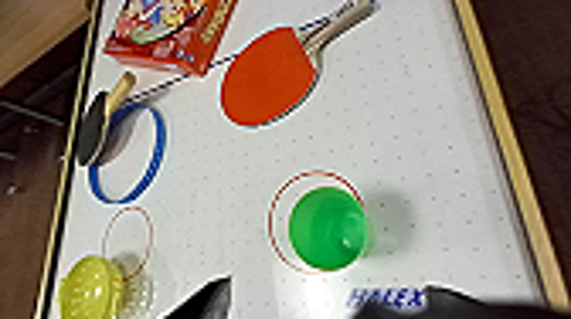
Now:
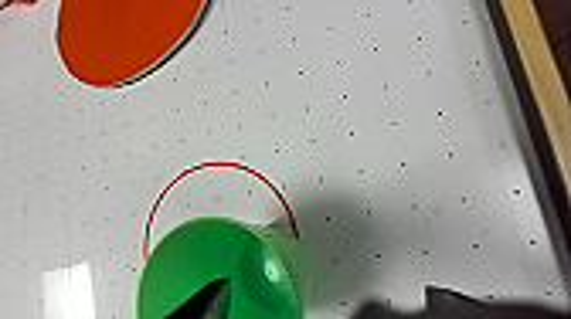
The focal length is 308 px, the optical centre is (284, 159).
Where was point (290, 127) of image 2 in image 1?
[362, 153]
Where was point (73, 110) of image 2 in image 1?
[227, 139]
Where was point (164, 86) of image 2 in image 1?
[286, 127]
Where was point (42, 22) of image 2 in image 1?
[210, 87]
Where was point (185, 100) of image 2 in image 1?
[298, 135]
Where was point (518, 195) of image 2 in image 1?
[494, 194]
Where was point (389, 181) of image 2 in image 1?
[419, 184]
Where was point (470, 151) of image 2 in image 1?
[467, 168]
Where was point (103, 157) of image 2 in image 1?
[245, 167]
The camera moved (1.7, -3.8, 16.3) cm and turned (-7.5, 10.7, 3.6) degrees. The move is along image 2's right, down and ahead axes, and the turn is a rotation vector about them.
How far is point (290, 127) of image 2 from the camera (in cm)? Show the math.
Same point in image 1: (362, 153)
Lens distortion: small
Without the rotation = (362, 153) rotated by (7.5, -10.7, -3.6) degrees = (302, 110)
Shift in y = 110 − 127 = -17 px
Pixels from centre = 110 − 159 = -49 px
Depth = (focal length × move down − pixels from centre × move ahead) / shift = (308 × (-3.8) − (-49) × 16.3) / (-17) = (-1170.4 − (-798.7)) / (-17) = -371.7 / (-17) = 21.9 cm
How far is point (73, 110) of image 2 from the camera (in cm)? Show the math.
Same point in image 1: (227, 139)
Lens distortion: small
Without the rotation = (227, 139) rotated by (7.5, -10.7, -3.6) degrees = (160, 101)
Shift in x = 160 − 73 = 87 px
Pixels from centre = 160 − 284 = -124 px
Depth = (focal length × move right − pixels from centre × move ahead) / shift = (308 × 1.7 − (-124) × 16.3) / 87 = (523.6 − (-2021.2)) / 87 = 2544.8 / 87 = 29.3 cm
